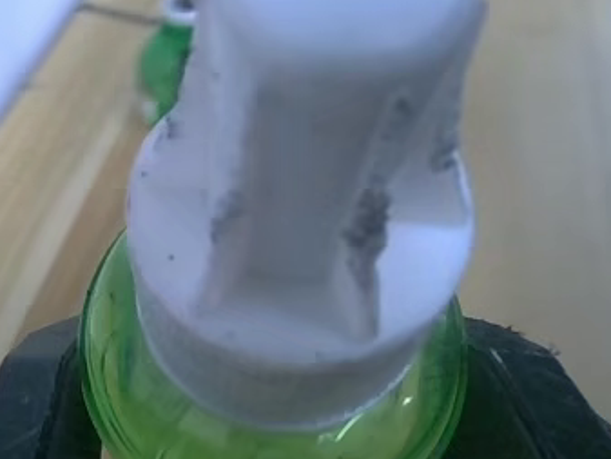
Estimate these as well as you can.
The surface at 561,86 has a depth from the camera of 0.34 metres.
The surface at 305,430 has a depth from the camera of 0.07 metres.
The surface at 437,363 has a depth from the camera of 0.08 metres.
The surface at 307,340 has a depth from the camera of 0.06 metres.
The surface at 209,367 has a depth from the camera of 0.06 metres.
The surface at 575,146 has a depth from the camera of 0.31 metres.
